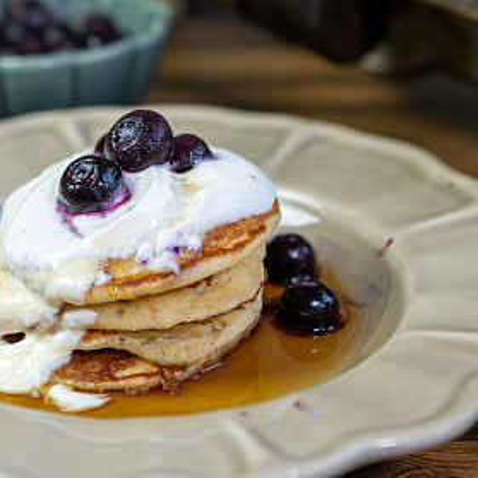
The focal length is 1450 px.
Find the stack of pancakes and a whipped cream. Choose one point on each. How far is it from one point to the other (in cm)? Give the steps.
Stack of pancakes: at (172, 312), depth ~ 34.4 cm
Whipped cream: at (76, 261), depth ~ 33.7 cm
Offset in the image plane ~ 2.6 cm
Depth offset = 34.4 - 33.7 = 0.7 cm
Straight-line distance = sqrt(offset in the image plane**2 + depth offset**2) = sqrt(2.6**2 + 0.7**2) = 2.7 cm
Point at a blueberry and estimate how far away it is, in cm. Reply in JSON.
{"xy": [139, 141], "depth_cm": 35.1}
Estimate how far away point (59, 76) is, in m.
0.460
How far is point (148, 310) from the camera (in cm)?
34.3
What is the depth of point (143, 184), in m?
0.349
